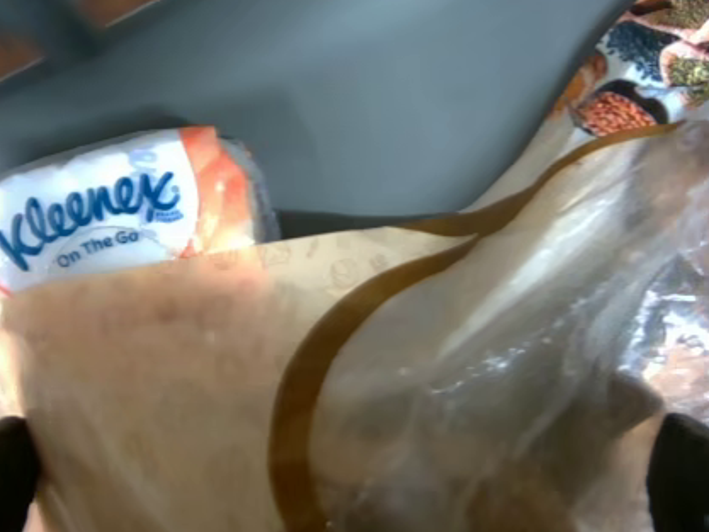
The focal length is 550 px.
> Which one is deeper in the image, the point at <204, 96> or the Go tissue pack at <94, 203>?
the point at <204, 96>
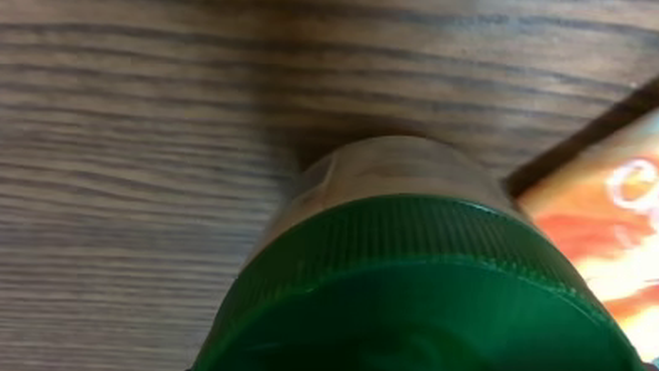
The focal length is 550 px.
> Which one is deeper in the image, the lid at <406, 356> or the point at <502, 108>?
the point at <502, 108>
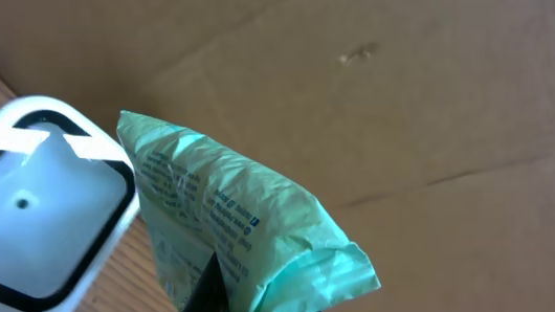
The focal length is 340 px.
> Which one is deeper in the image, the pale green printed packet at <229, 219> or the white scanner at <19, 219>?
the white scanner
